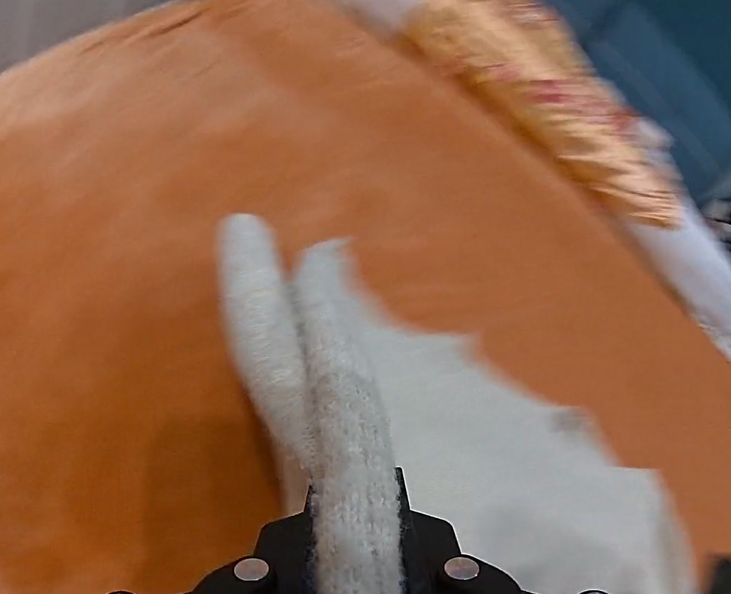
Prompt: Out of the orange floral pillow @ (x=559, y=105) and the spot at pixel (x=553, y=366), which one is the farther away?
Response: the orange floral pillow @ (x=559, y=105)

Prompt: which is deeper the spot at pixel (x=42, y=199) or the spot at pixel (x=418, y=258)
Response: the spot at pixel (x=418, y=258)

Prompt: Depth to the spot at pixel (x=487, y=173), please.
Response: 60.7 centimeters

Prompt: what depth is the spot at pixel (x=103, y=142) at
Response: 27.8 centimeters

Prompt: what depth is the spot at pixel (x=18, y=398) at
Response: 15.8 centimeters

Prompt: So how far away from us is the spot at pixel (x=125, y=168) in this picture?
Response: 27.5 centimeters

